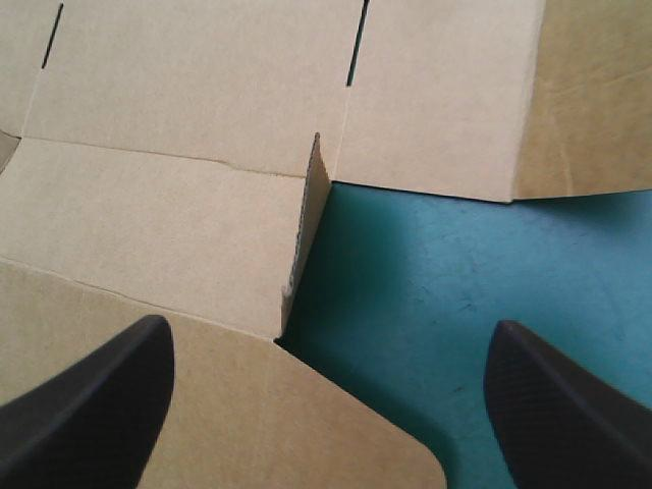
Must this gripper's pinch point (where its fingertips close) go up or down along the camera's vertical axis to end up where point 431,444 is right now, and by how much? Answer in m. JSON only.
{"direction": "down", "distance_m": 0.082}

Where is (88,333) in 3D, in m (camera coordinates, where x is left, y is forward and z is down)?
(0.165, 0.355, 0.079)

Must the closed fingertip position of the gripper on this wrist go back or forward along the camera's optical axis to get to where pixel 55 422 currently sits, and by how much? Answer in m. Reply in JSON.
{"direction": "back", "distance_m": 0.048}

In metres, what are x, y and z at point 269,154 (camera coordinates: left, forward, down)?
(0.036, 0.327, -0.043)

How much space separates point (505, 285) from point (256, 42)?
228 millimetres

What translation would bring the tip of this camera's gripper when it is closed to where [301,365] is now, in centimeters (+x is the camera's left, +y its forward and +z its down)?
(1.5, 17.0, 5.2)

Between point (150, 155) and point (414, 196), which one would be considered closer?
point (414, 196)

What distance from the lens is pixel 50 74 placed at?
421mm

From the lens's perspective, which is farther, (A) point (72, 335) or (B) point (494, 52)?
(A) point (72, 335)

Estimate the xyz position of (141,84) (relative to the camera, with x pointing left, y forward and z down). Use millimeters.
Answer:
(138, 381, -103)

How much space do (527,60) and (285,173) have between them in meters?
0.15

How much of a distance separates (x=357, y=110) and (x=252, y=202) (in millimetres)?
88

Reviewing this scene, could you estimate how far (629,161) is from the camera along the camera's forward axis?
0.666ft

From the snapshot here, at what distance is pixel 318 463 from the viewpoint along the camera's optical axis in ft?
0.91

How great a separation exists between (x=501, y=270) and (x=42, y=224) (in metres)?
0.34

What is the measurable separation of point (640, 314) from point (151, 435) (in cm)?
22.2

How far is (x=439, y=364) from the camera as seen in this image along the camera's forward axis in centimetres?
26.4

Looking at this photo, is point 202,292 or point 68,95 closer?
point 202,292

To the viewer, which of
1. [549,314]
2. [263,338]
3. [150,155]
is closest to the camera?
[549,314]

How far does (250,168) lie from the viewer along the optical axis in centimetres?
33.1

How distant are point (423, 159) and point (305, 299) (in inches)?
4.21

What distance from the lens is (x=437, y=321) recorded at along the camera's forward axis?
268mm

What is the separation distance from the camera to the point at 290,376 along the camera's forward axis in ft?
0.96

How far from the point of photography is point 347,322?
286 millimetres

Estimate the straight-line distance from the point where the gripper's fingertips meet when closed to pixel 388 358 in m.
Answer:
0.16

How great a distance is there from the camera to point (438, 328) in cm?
26.7

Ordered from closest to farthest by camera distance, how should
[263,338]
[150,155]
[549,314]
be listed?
[549,314]
[263,338]
[150,155]
